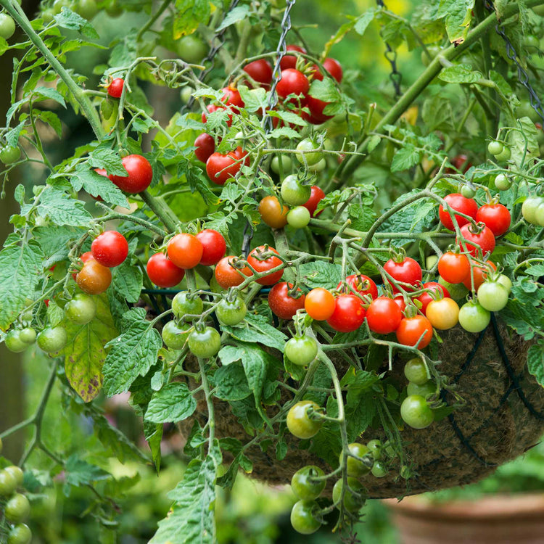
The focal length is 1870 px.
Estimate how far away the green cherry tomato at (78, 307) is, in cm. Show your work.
Edges: (64, 309), (96, 309)
True span ≈ 2.6 cm
Apparent span = 96 - 64 = 32 px
Depth = focal length · true span / apparent span = 1870 · 2.6 / 32 = 151.9 cm
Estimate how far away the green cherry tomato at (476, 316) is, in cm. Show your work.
Edges: (461, 307), (485, 328)
True span ≈ 2.5 cm
Apparent span = √((485 - 461)² + (328 - 307)²) = 32 px
Depth = focal length · true span / apparent span = 1870 · 2.5 / 32 = 146.1 cm
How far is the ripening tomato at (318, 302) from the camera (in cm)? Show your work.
Edges: (319, 287), (319, 321)
True span ≈ 2.6 cm
Apparent span = 321 - 287 = 34 px
Depth = focal length · true span / apparent span = 1870 · 2.6 / 34 = 143.0 cm
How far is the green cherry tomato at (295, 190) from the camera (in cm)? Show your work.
Edges: (295, 174), (295, 206)
True span ≈ 2.6 cm
Apparent span = 206 - 174 = 32 px
Depth = focal length · true span / apparent span = 1870 · 2.6 / 32 = 151.9 cm
